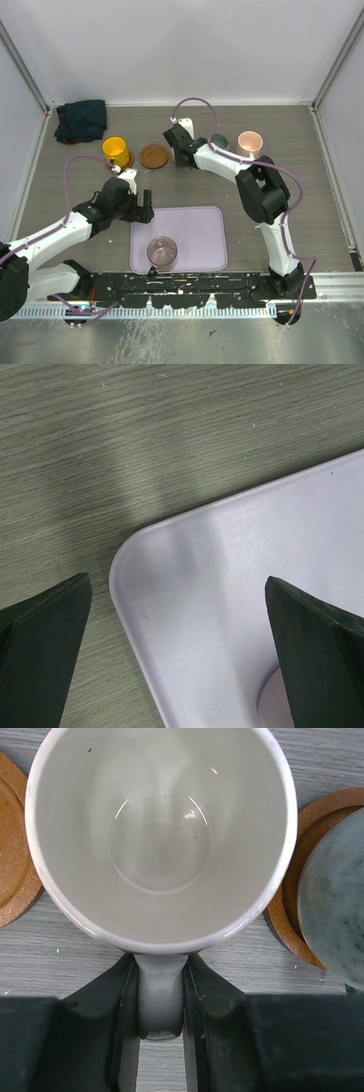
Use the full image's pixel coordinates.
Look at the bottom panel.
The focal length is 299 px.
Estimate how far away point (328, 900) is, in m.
0.125
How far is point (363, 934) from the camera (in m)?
0.109
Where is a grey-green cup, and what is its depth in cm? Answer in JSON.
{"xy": [358, 895], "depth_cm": 11.0}
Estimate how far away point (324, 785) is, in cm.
17.8
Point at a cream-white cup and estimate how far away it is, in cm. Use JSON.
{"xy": [161, 833], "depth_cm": 16.0}
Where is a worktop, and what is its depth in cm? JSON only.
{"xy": [352, 759], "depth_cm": 17.6}
